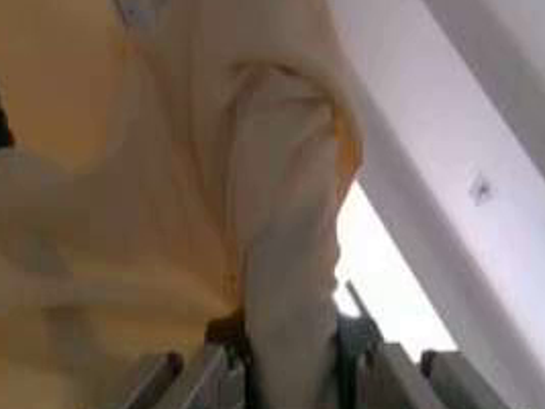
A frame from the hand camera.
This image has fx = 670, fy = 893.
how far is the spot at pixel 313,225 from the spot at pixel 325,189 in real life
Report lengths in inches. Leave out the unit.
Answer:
0.4
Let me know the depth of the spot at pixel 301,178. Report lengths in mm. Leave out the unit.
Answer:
184
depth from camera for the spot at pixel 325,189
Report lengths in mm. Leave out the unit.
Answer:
186
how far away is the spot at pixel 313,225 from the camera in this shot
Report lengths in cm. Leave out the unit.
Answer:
18.2
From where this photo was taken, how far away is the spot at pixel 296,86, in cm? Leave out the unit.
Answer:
18.7
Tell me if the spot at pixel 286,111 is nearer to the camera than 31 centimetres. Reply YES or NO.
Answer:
YES.
